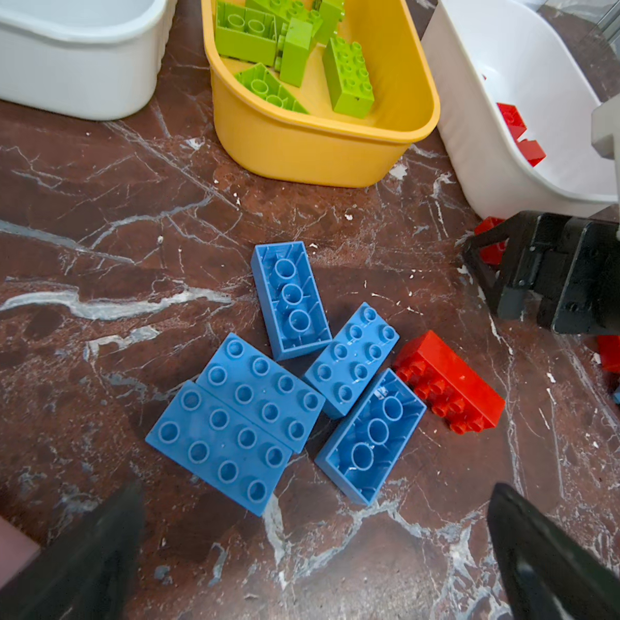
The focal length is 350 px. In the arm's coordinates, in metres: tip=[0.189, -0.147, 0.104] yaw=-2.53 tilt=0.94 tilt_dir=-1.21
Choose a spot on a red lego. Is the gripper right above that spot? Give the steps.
Red lego: at (462, 399)
Going straight down, the gripper lands at: (255, 497)
Error right in the image ≈ 0.122 m
Error up in the image ≈ 0.049 m
Image right, in the arm's axes = (cos(yaw), sin(yaw)) = (cos(-2.53), sin(-2.53)) = (-0.819, -0.574)
Image up, in the arm's axes = (-sin(yaw), cos(yaw)) = (0.574, -0.819)
Move = error right × image right + error up × image up = 0.122 × (-0.819, -0.574) + 0.049 × (0.574, -0.819) = (-0.072, -0.110) m
Target = tip + move = (0.189, -0.147) + (-0.072, -0.110) = (0.117, -0.257) m
Distance to move = √((-0.072)² + (-0.110)²) = 0.131 m
Lined up (within 0.02 m)? 0.131 ≥ 0.02, so no
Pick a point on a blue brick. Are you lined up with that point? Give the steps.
Blue brick: at (362, 450)
Going straight down, the gripper lands at: (255, 497)
Error right in the image ≈ 0.058 m
Error up in the image ≈ 0.020 m
Image right, in the arm's axes = (cos(yaw), sin(yaw)) = (cos(-2.53), sin(-2.53)) = (-0.819, -0.574)
Image up, in the arm's axes = (-sin(yaw), cos(yaw)) = (0.574, -0.819)
Move = error right × image right + error up × image up = 0.058 × (-0.819, -0.574) + 0.020 × (0.574, -0.819) = (-0.036, -0.050) m
Target = tip + move = (0.189, -0.147) + (-0.036, -0.050) = (0.153, -0.197) m
Distance to move = √((-0.036)² + (-0.050)²) = 0.062 m
Lined up (within 0.02 m)? 0.062 ≥ 0.02, so no
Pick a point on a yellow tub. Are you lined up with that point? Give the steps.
Yellow tub: at (324, 147)
Going straight down, the gripper lands at: (255, 497)
Error right in the image ≈ 0.028 m
Error up in the image ≈ 0.191 m
Image right, in the arm's axes = (cos(yaw), sin(yaw)) = (cos(-2.53), sin(-2.53)) = (-0.819, -0.574)
Image up, in the arm's axes = (-sin(yaw), cos(yaw)) = (0.574, -0.819)
Move = error right × image right + error up × image up = 0.028 × (-0.819, -0.574) + 0.191 × (0.574, -0.819) = (0.087, -0.173) m
Target = tip + move = (0.189, -0.147) + (0.087, -0.173) = (0.276, -0.320) m
Distance to move = √(0.087² + (-0.173)²) = 0.194 m
Lined up (within 0.02 m)? 0.194 ≥ 0.02, so no
